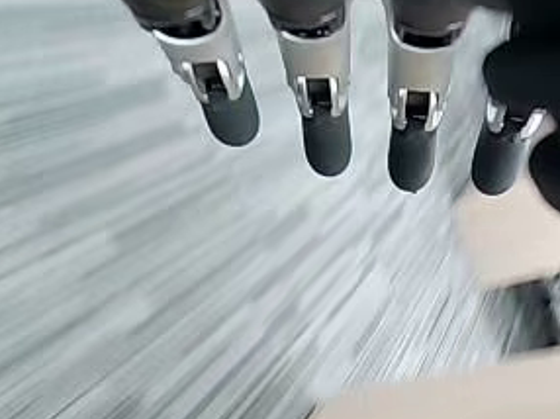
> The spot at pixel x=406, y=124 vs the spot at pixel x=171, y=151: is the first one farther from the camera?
No.
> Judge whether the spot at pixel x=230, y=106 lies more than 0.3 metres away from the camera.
No.
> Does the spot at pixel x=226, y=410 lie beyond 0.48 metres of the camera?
Yes.
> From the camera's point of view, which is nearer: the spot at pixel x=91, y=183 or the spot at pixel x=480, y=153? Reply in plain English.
The spot at pixel x=91, y=183 and the spot at pixel x=480, y=153 differ in depth, and the closer of them is the spot at pixel x=480, y=153.
